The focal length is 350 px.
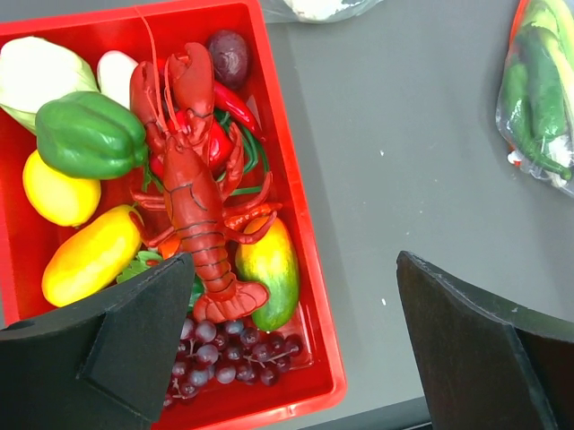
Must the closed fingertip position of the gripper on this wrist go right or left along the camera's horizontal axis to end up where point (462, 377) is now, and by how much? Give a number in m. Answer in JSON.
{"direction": "right", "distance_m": 0.044}

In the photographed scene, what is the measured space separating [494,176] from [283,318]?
33.2 centimetres

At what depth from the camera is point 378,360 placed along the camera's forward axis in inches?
16.36

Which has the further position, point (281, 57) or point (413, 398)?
point (281, 57)

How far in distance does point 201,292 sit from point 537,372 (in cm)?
33.4

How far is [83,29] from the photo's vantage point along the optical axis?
35.9 cm

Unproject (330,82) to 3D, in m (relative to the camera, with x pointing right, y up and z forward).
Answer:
(0.051, 0.173, 0.455)

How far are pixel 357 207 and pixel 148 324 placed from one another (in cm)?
35.7

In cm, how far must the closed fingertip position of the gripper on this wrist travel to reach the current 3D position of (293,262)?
21.9

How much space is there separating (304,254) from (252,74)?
221 mm

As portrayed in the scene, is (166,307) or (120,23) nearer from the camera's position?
(166,307)

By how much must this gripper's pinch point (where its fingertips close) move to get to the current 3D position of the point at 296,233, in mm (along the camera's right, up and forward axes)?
(4, 1, 209)

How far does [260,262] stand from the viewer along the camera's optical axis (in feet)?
1.169

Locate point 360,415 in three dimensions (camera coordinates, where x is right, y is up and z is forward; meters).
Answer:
(0.082, -0.235, 0.408)

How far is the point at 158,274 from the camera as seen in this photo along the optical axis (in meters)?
0.115

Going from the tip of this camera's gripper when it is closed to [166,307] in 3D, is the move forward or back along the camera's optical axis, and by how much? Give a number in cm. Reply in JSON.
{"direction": "back", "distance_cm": 3.1}

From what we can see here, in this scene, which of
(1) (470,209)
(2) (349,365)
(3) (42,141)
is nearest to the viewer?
(3) (42,141)

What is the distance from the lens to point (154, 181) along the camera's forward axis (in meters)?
0.383

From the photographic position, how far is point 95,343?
7.8cm

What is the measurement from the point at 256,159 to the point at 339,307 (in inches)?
7.91

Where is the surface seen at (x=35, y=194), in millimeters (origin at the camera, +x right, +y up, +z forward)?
(-252, 20, 341)

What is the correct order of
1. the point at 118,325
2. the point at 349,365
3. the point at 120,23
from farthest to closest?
the point at 349,365 → the point at 120,23 → the point at 118,325

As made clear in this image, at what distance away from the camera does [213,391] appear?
371mm

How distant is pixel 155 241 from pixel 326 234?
0.640ft

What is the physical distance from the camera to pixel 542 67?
426 millimetres

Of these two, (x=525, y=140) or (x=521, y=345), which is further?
(x=525, y=140)

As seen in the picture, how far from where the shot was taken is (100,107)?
1.022 feet
